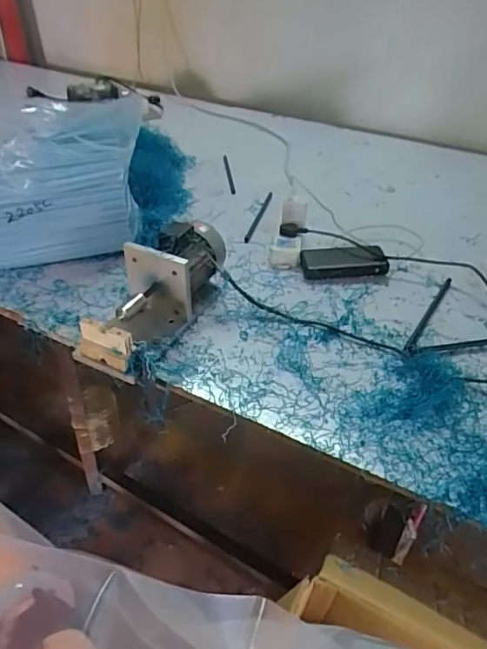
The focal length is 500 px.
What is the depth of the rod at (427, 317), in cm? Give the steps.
Edges: (451, 278), (406, 351)
Physical size ≈ 14.2 cm
Apparent size = √((451 − 406)² + (351 − 278)²) = 86 px
Depth = focal length × physical size / apparent size = 500 × 14.2 / 86 = 82.6 cm
